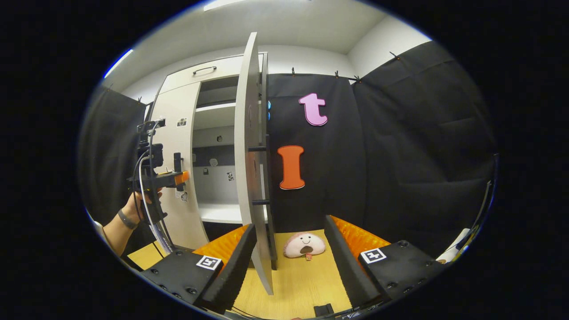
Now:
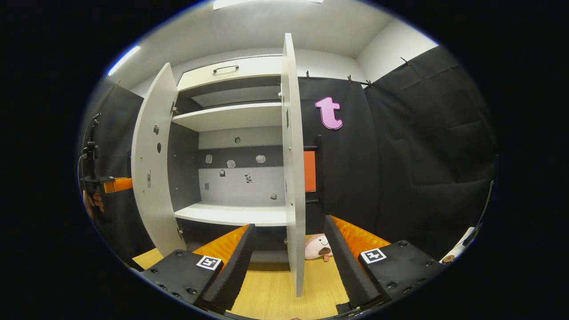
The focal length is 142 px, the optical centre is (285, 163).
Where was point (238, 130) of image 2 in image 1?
[219, 129]
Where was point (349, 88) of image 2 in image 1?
[336, 83]
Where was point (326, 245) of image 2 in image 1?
[308, 244]
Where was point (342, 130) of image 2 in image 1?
[327, 126]
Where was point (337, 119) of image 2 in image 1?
[321, 115]
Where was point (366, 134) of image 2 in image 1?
[353, 130]
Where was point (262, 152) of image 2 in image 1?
hidden
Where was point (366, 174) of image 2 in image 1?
[352, 171]
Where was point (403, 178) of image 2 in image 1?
[391, 175]
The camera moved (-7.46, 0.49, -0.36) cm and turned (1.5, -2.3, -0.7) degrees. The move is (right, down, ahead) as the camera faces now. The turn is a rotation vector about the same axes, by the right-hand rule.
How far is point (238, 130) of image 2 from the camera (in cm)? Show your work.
Match in image 1: (219, 129)
Lens distortion: too large to triangulate
Estimated depth ≈ 76.6 cm
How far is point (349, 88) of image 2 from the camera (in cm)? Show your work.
Match in image 1: (336, 83)
Lens distortion: too large to triangulate
Estimated depth ≈ 95.5 cm
